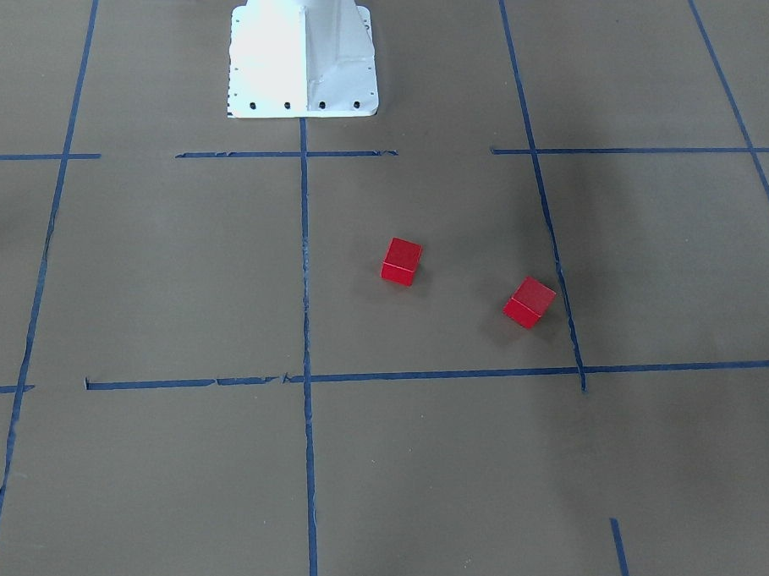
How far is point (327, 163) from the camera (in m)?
0.992
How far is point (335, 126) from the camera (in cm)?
102.4
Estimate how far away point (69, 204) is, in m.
0.933
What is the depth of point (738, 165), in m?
1.023
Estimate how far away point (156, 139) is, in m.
1.001
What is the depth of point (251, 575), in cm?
72.7
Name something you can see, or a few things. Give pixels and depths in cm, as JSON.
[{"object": "red block", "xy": [401, 262], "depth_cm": 86.2}, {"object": "white central pedestal column", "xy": [288, 57], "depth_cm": 100.2}]
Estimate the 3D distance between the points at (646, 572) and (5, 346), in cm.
92.5
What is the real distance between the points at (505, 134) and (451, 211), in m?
0.195
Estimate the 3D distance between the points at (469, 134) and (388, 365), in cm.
46.0
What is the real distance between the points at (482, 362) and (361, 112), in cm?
49.1
